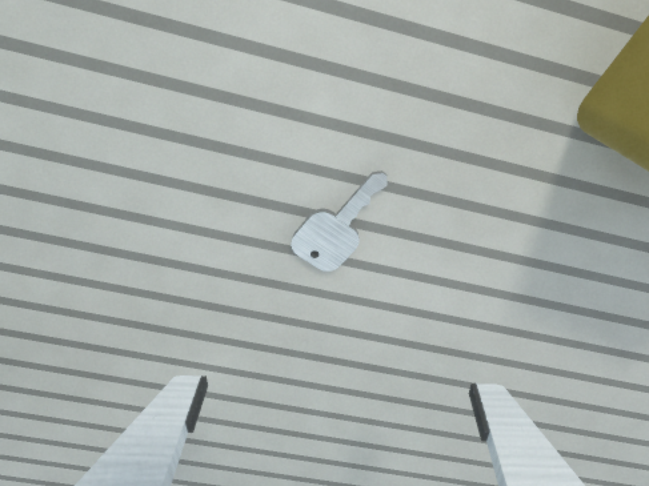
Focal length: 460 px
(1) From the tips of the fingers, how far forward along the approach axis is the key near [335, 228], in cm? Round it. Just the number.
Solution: 8
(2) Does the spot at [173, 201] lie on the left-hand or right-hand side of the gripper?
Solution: left
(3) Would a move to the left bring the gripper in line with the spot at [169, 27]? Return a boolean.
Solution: True
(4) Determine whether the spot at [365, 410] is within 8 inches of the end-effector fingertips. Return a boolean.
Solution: True
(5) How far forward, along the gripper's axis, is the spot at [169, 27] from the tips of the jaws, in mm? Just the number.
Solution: 90
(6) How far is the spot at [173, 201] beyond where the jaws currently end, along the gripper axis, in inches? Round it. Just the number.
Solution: 3
